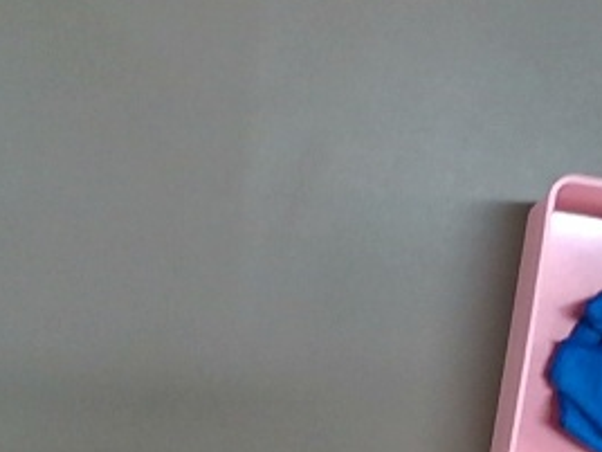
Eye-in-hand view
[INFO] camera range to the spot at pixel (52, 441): 644 millimeters.
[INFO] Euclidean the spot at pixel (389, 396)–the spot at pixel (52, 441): 248 millimeters.
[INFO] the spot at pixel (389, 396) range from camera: 629 millimeters.
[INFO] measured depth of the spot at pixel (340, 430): 631 millimeters.
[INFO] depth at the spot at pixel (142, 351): 641 millimeters.
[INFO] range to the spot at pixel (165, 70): 643 millimeters.
